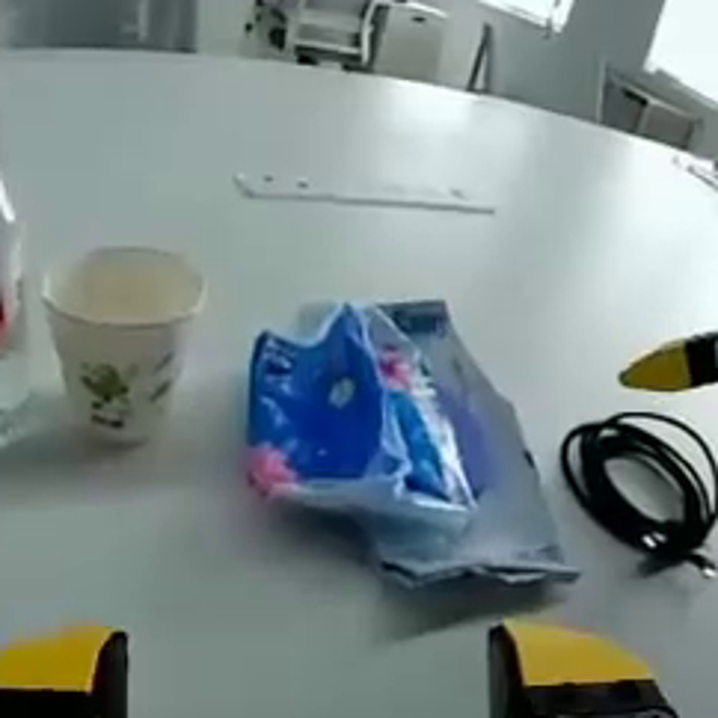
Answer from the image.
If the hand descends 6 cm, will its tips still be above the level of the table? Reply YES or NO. YES
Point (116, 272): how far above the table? around 7.0 cm
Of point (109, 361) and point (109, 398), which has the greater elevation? point (109, 361)
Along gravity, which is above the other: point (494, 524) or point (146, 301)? point (146, 301)
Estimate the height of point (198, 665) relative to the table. around 0.0 cm
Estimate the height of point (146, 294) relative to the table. around 6.0 cm
